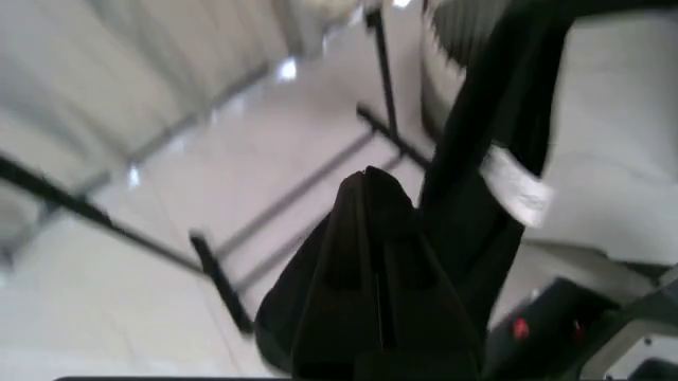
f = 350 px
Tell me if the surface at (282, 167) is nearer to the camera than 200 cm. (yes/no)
Yes.
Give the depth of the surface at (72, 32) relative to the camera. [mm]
Approx. 1007 mm.
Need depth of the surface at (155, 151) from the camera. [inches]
Approx. 53.6 in.
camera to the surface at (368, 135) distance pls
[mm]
Approx. 1171 mm.
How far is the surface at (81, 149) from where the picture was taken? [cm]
Approx. 119.4 cm.
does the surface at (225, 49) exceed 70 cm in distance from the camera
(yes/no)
Yes.
